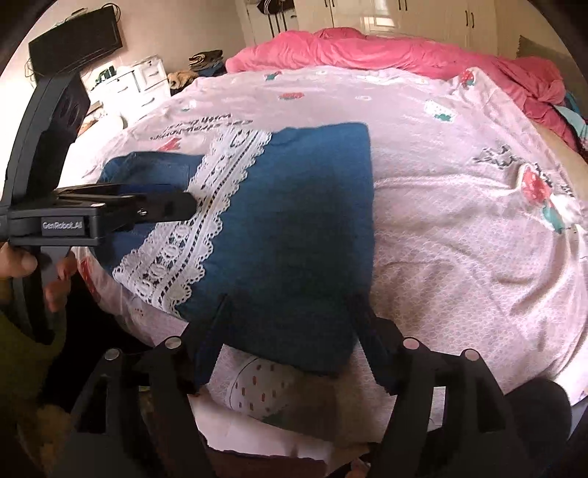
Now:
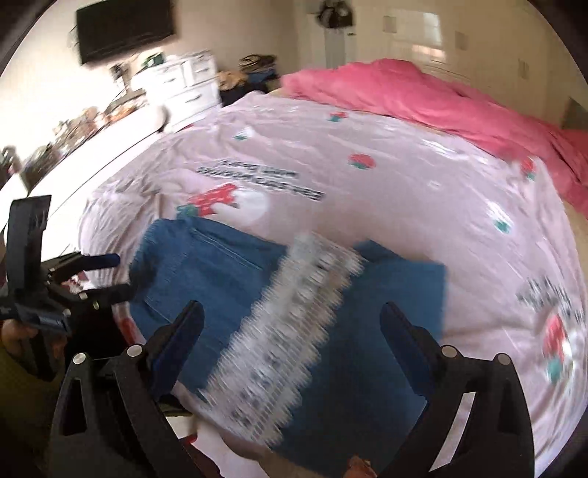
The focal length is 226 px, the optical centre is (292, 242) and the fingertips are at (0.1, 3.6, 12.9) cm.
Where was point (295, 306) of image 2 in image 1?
[210, 176]
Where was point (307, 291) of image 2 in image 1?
[221, 163]
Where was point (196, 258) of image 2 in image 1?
[136, 174]
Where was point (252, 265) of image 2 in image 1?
[181, 167]
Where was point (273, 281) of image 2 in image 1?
[197, 170]
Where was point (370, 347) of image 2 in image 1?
[285, 189]
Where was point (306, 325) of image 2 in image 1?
[219, 185]
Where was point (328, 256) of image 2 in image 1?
[240, 137]
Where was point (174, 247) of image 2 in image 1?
[119, 171]
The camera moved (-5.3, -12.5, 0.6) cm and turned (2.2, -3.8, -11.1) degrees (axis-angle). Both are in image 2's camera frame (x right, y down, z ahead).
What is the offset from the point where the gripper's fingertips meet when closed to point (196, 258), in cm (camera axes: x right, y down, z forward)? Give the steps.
In image 1: (136, 174)
Lens distortion: too large to triangulate
Depth ≈ 23.7 cm
Right of the camera ≈ -10.7 cm
Down from the camera ≈ 1.8 cm
Offset = (right, down, depth) - fingertips = (-10.7, 1.8, 23.7) - (0.1, 3.6, 12.9) = (-10.8, -1.8, 10.8) cm
Between the fingers? no
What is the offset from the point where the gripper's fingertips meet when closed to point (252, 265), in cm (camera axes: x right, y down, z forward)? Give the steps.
In image 1: (181, 167)
Lens distortion: too large to triangulate
Depth ≈ 23.5 cm
Right of the camera = (x - centre x) * depth / focal length = (252 - 292) * 23.5 / 226 = -4.2 cm
Down from the camera = (y - centre y) * depth / focal length = (265 - 242) * 23.5 / 226 = 2.4 cm
Offset = (right, down, depth) - fingertips = (-4.2, 2.4, 23.5) - (0.1, 3.6, 12.9) = (-4.3, -1.2, 10.6) cm
Between the fingers? no
